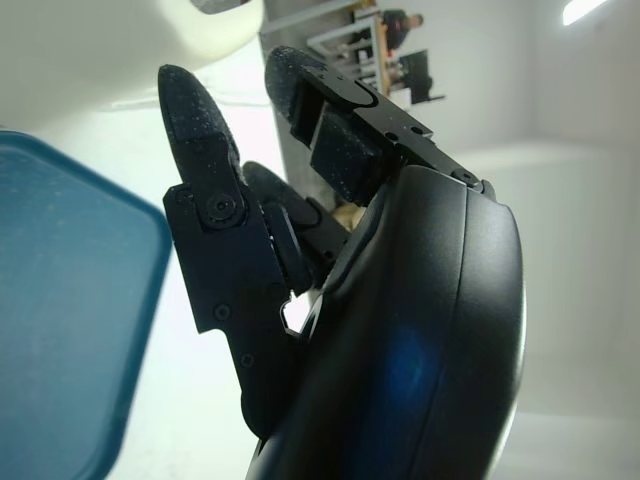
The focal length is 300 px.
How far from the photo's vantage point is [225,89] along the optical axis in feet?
1.403

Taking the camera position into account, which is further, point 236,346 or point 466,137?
point 466,137

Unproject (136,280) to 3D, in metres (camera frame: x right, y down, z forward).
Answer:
(-0.167, 0.044, 0.291)

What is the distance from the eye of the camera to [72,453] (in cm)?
23.3

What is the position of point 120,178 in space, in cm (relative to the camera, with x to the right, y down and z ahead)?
(-17.3, -5.2, 27.5)

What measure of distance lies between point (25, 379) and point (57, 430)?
0.169 ft

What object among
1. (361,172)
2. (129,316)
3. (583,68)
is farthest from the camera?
(583,68)

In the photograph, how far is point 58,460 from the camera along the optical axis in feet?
0.728

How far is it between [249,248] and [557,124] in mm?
3429

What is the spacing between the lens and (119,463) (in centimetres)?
26.7

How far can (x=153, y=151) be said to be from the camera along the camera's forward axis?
1.000ft

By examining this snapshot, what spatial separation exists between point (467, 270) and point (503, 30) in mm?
3654

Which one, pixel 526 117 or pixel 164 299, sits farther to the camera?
pixel 526 117

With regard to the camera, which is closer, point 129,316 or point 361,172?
point 361,172

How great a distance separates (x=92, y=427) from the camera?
0.818ft

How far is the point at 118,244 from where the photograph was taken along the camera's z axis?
27.4 cm

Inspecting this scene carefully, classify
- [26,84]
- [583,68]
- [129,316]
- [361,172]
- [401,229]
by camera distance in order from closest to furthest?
1. [401,229]
2. [361,172]
3. [26,84]
4. [129,316]
5. [583,68]

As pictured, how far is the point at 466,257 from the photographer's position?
62 mm

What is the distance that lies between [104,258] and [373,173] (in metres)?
0.267

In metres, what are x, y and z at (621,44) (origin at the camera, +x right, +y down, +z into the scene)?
(2.541, -1.548, 2.300)

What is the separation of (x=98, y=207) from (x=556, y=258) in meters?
3.268

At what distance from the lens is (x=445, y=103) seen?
2887 mm

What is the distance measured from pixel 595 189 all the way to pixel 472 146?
1.024 meters
